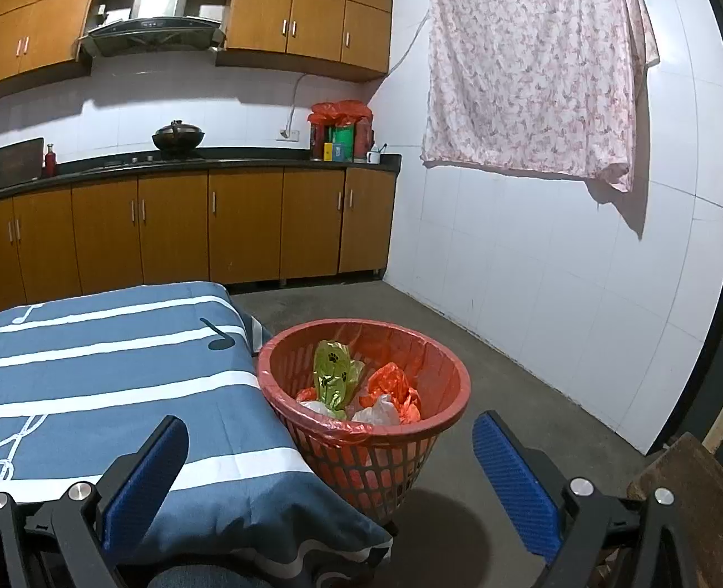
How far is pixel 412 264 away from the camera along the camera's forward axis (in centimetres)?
207.5

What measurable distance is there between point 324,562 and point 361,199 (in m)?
1.93

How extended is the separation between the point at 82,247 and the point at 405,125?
197.4 cm

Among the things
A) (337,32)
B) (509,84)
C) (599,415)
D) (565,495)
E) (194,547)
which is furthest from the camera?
(337,32)

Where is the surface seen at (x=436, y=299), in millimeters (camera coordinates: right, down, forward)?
(425, 27, 1923)

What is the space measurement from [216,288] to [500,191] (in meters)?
1.31

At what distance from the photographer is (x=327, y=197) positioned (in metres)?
1.93

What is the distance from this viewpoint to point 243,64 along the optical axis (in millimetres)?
1786

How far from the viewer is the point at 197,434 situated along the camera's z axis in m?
0.27

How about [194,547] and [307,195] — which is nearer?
[194,547]

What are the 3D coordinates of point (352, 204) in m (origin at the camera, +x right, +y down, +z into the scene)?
(-0.050, -0.537, 2.020)

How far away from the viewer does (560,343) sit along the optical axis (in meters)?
1.25

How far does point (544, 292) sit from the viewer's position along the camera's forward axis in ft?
4.29

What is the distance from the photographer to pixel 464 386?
404 mm

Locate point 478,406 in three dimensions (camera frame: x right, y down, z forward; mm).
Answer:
(427, 397, 1145)

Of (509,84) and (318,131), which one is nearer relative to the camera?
(509,84)

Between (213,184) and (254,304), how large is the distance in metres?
0.68

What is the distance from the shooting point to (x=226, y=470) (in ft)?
0.78

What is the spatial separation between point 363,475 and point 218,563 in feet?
0.62

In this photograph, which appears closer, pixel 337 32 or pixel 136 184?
pixel 136 184

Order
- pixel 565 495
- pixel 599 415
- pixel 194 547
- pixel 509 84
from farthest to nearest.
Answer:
pixel 509 84 → pixel 599 415 → pixel 194 547 → pixel 565 495

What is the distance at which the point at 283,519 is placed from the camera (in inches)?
9.02

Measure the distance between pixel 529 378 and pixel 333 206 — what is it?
139.3 cm
